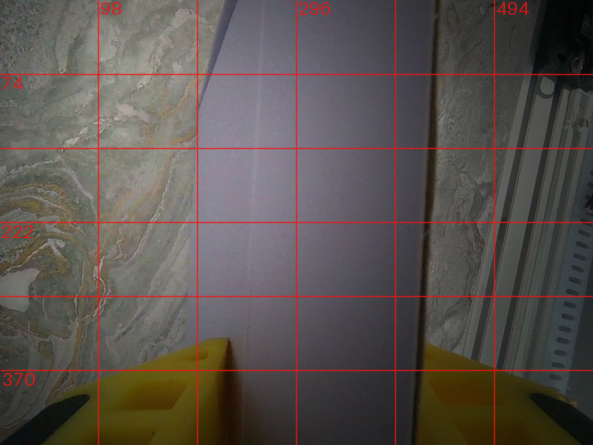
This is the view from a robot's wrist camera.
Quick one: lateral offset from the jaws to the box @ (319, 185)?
0.2 centimeters right
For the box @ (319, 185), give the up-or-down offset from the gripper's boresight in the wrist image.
5.1 centimeters up
